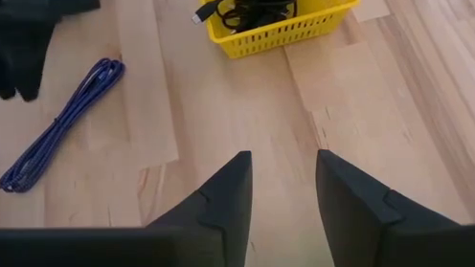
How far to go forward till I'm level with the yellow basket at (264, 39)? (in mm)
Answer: About 231 mm, forward only.
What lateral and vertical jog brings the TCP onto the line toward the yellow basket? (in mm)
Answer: It needs 3 mm to the left and 11 mm up.
